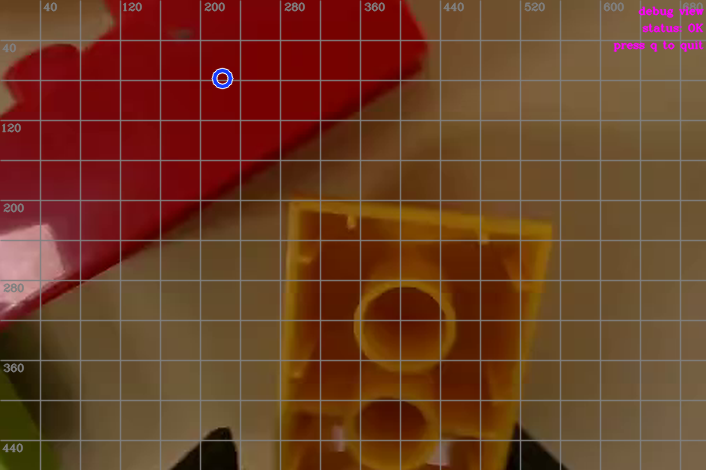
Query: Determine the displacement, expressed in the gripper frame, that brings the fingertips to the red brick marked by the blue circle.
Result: left: 0.6 in; up: 2.5 in; back: 0.3 in
